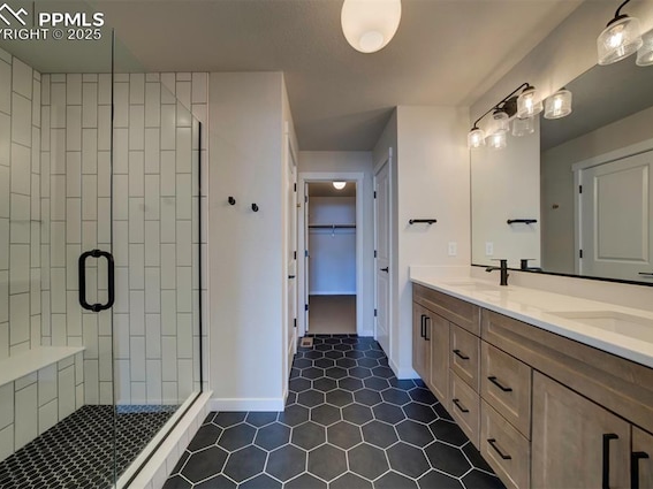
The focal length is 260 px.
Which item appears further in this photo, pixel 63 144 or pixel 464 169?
pixel 464 169

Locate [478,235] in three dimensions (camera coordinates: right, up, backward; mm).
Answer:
(1310, 78, -2247)

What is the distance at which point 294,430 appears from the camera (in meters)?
1.68

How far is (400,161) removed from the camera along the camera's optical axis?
7.63ft

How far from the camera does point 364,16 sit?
1.01m

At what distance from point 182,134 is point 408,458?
2.52m

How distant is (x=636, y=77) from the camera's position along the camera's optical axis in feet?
3.77

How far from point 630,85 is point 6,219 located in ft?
11.3

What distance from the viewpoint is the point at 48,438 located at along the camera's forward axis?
1.58m

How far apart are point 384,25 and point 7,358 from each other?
9.08ft

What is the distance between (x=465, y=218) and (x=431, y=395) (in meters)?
1.51

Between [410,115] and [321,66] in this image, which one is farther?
[410,115]

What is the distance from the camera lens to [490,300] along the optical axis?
4.30ft

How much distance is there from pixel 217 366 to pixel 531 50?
3000 millimetres

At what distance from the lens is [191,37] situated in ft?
5.16

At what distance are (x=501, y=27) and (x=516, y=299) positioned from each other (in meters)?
1.52

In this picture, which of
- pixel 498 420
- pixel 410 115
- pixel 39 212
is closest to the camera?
pixel 498 420

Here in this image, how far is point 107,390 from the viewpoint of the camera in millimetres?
1862

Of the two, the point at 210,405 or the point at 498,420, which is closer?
the point at 498,420

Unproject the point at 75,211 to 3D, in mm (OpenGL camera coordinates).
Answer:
(-1753, 232, -1854)

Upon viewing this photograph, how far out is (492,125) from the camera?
1987 mm

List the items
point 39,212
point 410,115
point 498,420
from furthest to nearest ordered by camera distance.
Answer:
point 410,115 > point 39,212 > point 498,420

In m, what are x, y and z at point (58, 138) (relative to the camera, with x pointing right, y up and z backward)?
(-1.87, 0.74, -1.85)
